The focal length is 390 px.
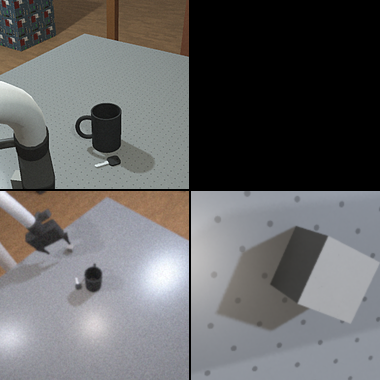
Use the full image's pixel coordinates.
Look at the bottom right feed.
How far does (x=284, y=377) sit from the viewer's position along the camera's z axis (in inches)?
7.28

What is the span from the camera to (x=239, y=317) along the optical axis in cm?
16.7

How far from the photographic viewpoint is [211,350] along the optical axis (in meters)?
0.165

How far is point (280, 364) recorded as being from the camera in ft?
0.597
